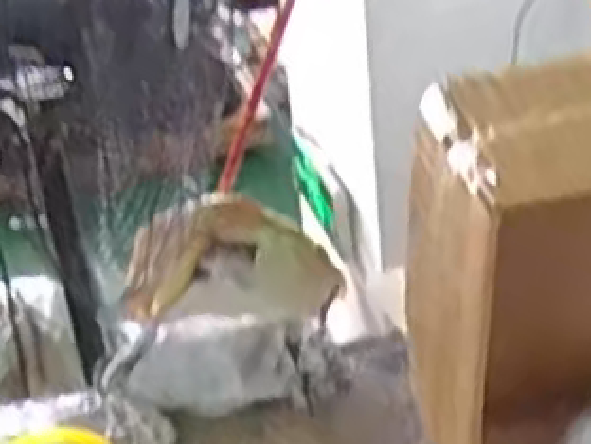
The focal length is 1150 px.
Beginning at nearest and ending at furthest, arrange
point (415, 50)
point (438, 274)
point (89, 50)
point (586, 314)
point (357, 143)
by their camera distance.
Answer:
point (438, 274), point (586, 314), point (89, 50), point (415, 50), point (357, 143)

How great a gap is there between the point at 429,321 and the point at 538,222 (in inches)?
4.91

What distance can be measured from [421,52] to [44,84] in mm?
579

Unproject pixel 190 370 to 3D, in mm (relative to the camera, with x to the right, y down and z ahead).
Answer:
(-100, 142, 1104)

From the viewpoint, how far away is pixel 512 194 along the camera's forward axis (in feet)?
2.471

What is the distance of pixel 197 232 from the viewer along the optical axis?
2075 mm

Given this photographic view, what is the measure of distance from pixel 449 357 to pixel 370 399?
0.230 metres

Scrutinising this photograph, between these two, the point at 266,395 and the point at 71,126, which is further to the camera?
the point at 71,126

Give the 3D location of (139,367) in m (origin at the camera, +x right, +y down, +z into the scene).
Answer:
(-0.147, 0.137, 1.096)

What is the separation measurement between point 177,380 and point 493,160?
450 mm

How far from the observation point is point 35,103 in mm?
1369

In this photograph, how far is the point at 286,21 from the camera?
201.3cm

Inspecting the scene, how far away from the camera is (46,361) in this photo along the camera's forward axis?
7.349 feet

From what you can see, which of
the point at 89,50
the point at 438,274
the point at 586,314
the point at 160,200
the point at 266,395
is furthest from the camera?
the point at 160,200

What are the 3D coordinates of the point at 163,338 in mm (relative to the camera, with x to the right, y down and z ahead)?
(-127, 112, 1119)

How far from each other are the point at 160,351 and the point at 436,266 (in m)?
0.341

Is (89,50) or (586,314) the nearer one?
(586,314)

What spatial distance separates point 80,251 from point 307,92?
2.259 ft

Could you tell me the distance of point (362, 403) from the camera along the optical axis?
3.566ft

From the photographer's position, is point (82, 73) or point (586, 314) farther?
point (82, 73)

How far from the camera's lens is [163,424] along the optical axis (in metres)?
1.069

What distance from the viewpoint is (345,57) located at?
193.3 cm

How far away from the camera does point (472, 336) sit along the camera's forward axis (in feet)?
2.644
